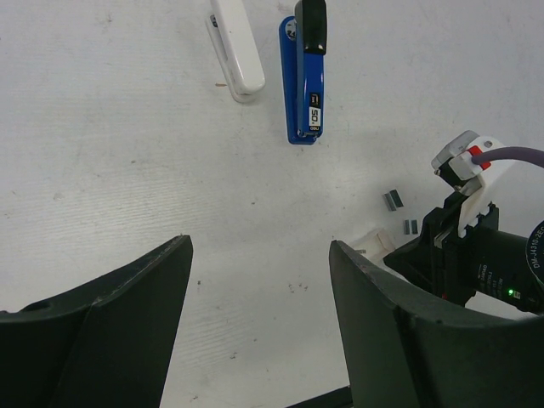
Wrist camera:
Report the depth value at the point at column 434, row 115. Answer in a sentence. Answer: The camera is separated from the point at column 434, row 115 by 44.7 cm.
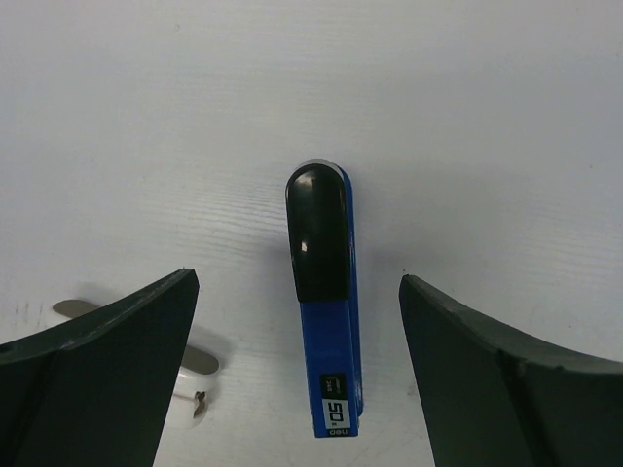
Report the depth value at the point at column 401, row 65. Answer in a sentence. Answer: The camera is separated from the point at column 401, row 65 by 22.1 cm.
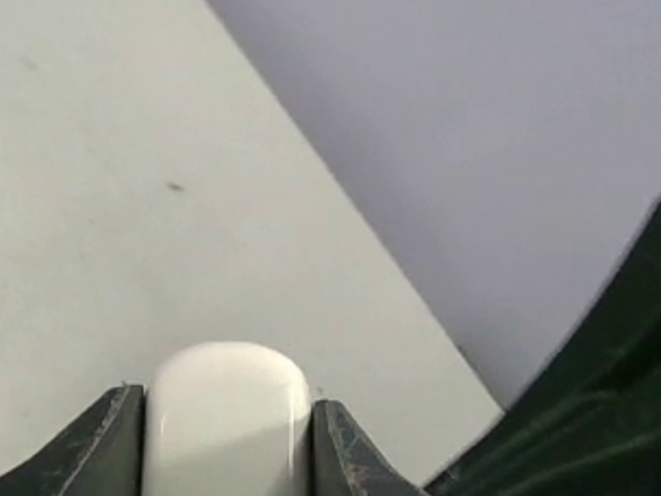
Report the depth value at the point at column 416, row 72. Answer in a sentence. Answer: The camera is separated from the point at column 416, row 72 by 77.8 cm.
